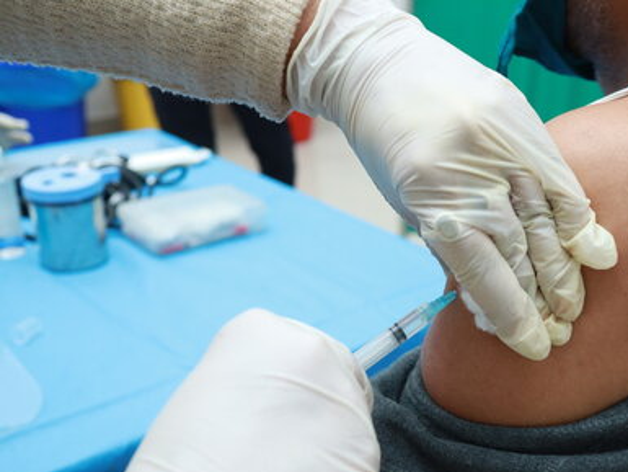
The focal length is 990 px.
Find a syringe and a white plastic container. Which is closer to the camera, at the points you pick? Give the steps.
Syringe: pixel (402, 332), depth ≈ 55.4 cm
White plastic container: pixel (191, 218), depth ≈ 96.7 cm
Compare the depths: 55.4 < 96.7
Closer: syringe
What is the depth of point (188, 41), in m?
0.56
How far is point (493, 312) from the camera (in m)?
0.49
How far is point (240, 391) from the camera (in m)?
0.46
